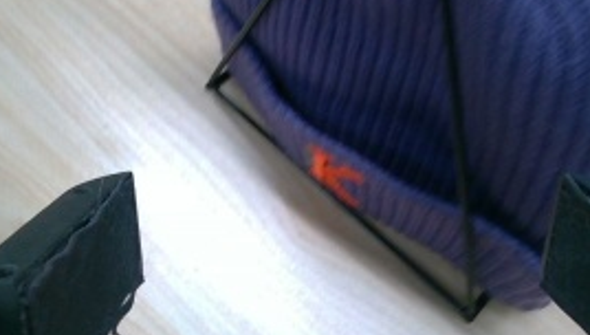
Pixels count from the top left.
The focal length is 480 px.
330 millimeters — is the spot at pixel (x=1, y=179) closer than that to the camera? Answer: Yes.
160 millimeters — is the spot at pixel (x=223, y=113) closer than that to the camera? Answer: No.
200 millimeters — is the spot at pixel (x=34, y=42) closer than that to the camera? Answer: No.
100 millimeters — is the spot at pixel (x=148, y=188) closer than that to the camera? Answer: No.
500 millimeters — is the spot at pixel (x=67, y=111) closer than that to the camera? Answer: Yes.
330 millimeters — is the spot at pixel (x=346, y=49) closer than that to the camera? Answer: Yes.
